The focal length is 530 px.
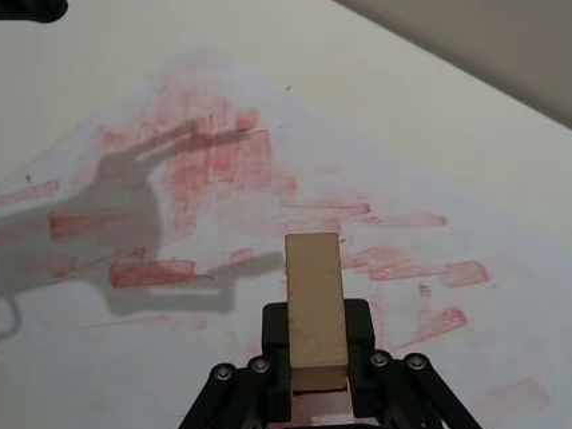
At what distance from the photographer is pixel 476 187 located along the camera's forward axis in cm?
25.8

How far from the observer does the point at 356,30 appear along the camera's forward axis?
0.33m

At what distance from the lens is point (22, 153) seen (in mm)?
315

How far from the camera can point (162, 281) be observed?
258mm

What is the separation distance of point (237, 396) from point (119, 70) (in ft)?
0.85

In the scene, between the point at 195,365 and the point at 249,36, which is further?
the point at 249,36

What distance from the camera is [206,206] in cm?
27.6

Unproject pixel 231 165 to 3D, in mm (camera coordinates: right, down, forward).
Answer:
(-29, -27, 287)

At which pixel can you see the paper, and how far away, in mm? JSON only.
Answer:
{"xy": [183, 182], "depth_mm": 286}

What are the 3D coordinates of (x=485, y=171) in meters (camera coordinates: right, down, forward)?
(0.101, -0.022, 0.262)

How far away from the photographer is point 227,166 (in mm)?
287

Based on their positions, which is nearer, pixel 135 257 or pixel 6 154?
pixel 135 257

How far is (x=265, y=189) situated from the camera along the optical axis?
0.28 m

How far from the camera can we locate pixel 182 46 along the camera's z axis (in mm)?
340

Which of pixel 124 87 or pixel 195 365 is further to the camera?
pixel 124 87

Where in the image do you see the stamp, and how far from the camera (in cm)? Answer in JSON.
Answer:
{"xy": [314, 296], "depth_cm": 16.6}

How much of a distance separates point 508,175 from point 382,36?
12.0 centimetres

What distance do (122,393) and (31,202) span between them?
0.13m

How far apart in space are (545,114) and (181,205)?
21.3 centimetres
